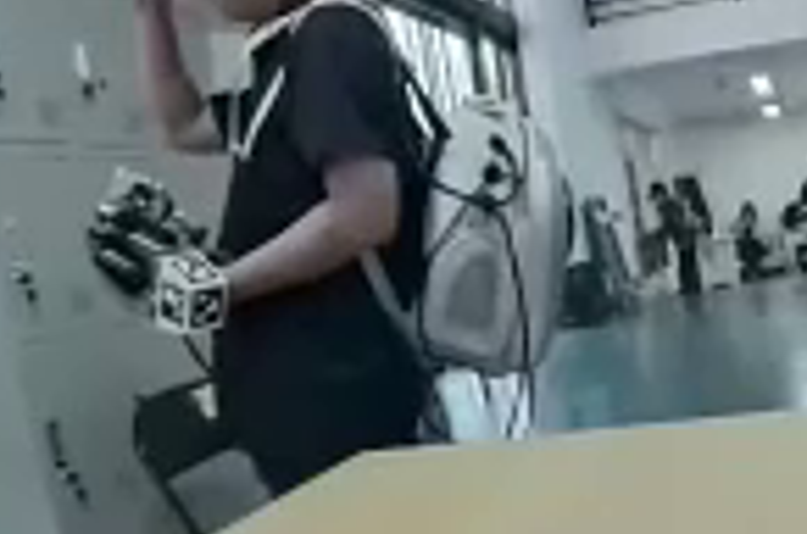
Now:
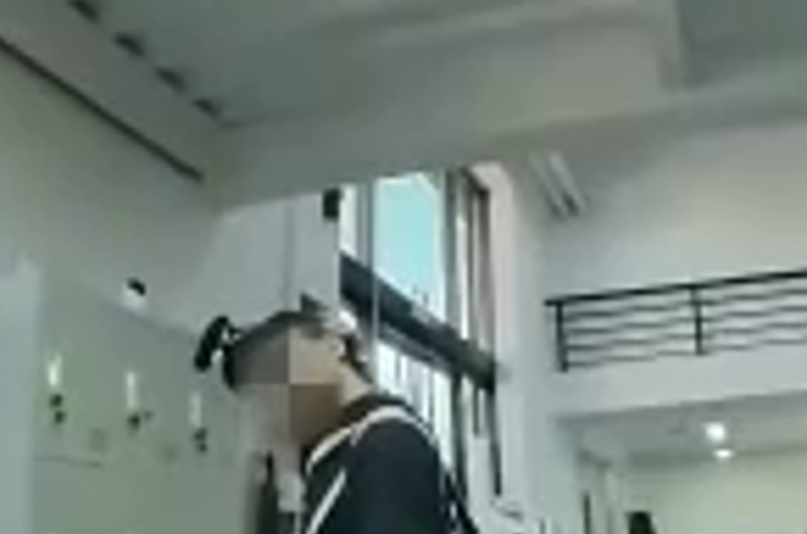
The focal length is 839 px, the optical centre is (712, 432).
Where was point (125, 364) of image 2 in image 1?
[70, 34]
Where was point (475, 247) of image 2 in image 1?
out of view
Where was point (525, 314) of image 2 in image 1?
out of view
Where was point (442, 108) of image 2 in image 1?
out of view
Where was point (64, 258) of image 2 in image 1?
out of view
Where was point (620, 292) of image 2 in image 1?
out of view
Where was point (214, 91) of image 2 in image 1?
out of view
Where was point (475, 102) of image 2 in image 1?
out of view
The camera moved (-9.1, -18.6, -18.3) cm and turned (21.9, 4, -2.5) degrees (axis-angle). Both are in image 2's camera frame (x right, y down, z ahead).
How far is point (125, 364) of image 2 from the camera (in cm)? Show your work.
In image 1: (70, 34)
Lens distortion: too large to triangulate
Depth by eye ≈ 190.3 cm
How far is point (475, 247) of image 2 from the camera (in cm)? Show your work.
In image 1: out of view, so can't triangulate
Depth by eye ≈ 489.6 cm
